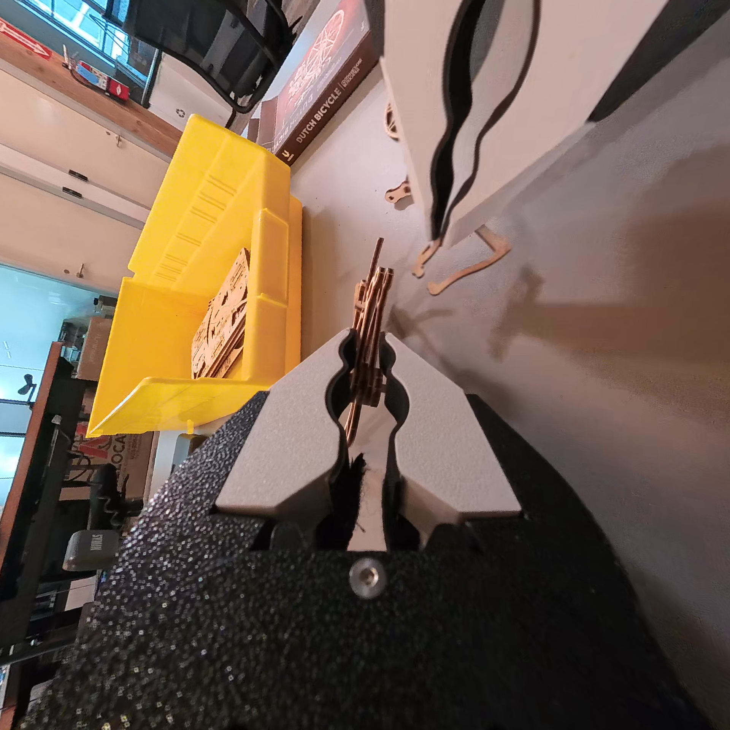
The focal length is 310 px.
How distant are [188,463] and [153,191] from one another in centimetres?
518.4

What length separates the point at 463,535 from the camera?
0.201 feet

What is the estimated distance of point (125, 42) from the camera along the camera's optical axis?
361.8cm

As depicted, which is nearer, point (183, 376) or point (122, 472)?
point (183, 376)

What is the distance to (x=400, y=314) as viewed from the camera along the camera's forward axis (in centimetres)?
18.2

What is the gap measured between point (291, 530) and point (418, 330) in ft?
0.425

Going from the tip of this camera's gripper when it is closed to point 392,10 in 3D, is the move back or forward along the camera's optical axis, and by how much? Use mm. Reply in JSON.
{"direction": "back", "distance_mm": 75}

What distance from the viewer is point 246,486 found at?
0.068 m

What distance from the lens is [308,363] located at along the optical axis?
109 mm

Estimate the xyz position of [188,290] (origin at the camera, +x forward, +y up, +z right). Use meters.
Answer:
(0.428, 0.104, -0.247)

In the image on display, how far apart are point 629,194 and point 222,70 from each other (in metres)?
2.307

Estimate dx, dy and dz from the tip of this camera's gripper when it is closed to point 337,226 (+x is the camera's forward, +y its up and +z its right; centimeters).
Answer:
(9.8, 9.8, -2.3)

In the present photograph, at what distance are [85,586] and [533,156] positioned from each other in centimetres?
416.9

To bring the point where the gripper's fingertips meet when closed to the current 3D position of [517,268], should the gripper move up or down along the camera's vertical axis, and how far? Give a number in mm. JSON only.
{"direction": "up", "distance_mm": 28}

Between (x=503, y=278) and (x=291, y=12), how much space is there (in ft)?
13.382

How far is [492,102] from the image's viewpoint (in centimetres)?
16.3

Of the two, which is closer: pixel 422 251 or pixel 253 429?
pixel 253 429

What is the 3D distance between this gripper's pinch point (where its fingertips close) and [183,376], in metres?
0.366

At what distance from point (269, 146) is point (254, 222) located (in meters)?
0.165

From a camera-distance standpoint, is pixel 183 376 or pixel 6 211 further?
pixel 6 211

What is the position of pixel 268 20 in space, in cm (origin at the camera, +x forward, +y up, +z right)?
(144.3, 162.2, -45.2)

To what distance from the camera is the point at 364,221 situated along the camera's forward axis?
0.224 m

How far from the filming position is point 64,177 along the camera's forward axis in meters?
3.235

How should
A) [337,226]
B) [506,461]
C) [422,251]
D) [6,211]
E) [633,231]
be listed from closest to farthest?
[506,461] < [633,231] < [422,251] < [337,226] < [6,211]

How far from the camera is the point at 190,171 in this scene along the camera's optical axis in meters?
0.270

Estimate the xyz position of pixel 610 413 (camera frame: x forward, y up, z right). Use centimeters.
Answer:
(10.4, -1.6, 8.4)

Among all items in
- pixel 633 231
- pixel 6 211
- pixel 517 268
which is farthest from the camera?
pixel 6 211
